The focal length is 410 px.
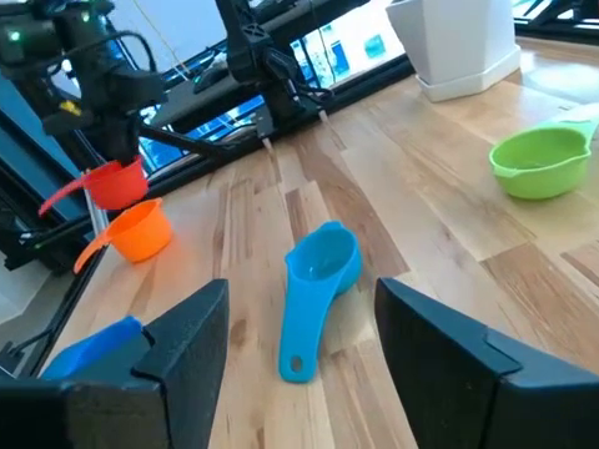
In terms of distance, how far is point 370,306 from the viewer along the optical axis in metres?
0.31

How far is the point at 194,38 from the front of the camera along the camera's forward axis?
10.041 ft

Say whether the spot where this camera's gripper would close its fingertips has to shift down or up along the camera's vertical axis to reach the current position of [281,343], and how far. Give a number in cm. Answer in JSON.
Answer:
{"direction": "down", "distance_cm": 6.8}

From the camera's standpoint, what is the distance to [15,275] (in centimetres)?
274.3

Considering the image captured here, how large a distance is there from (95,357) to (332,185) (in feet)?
1.03

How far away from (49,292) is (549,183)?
10.775ft

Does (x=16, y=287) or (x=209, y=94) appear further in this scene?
(x=16, y=287)

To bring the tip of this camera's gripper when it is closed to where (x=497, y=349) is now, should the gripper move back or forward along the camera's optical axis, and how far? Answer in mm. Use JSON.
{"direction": "back", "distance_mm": 40}

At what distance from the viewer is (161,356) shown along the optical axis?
6.2cm

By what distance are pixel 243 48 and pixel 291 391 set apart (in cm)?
53.5

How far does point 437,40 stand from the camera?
0.51 metres

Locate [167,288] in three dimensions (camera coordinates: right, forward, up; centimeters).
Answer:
(-15.2, 45.7, -7.4)

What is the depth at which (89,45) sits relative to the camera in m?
0.46

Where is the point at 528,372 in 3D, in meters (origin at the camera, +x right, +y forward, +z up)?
(0.034, 0.063, -0.022)

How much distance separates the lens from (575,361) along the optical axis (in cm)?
22.1

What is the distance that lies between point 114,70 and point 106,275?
27.9 centimetres

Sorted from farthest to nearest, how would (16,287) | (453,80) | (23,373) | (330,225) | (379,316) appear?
1. (16,287)
2. (453,80)
3. (23,373)
4. (330,225)
5. (379,316)

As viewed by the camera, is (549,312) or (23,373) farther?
(23,373)

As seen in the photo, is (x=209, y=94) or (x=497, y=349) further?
(x=209, y=94)

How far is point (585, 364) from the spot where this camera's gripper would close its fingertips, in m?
0.19

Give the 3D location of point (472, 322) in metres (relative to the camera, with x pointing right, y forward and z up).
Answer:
(0.034, 0.081, -0.019)

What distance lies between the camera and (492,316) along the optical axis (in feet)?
0.86

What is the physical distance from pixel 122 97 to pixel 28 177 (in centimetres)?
229.1

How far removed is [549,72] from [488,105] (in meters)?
0.08

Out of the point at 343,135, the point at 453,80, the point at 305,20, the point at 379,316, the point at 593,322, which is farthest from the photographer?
the point at 305,20

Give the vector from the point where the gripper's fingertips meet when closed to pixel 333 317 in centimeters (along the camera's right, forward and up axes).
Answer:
(2.4, 20.6, -5.3)

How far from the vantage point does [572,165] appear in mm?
299
